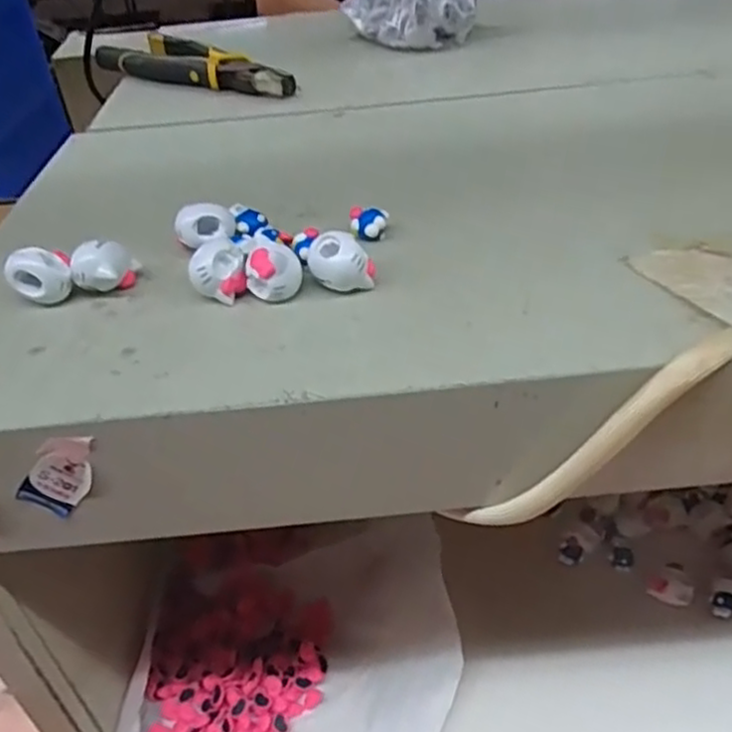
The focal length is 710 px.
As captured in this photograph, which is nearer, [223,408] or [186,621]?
[223,408]

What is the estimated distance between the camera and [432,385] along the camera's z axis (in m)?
0.232

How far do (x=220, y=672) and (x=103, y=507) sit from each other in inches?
8.19

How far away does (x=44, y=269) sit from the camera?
0.283 meters

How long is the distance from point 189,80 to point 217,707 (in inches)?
17.28

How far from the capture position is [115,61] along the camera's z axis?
59.5cm

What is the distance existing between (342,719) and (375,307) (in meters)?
0.259

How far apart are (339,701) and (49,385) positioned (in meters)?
0.266

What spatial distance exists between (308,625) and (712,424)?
0.971 ft

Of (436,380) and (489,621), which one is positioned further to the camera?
(489,621)

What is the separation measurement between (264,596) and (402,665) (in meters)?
0.105

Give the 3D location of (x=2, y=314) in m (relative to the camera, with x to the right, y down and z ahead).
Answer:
(-0.145, -0.021, 0.282)

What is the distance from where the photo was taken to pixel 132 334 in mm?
271

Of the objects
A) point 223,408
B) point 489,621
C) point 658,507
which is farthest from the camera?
point 658,507

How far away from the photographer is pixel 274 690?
0.414 meters

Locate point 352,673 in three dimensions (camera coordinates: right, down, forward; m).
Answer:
(-0.008, 0.185, 0.423)

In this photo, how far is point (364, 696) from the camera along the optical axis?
41.0 centimetres

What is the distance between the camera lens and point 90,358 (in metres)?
0.256

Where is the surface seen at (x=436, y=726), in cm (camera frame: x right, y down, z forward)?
(3.9, 19.8, 38.7)

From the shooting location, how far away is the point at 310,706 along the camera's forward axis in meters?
0.409

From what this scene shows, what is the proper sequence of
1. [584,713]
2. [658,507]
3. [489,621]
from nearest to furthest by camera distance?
[584,713]
[489,621]
[658,507]

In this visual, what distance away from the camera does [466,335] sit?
0.832 ft

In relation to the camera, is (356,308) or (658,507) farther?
(658,507)
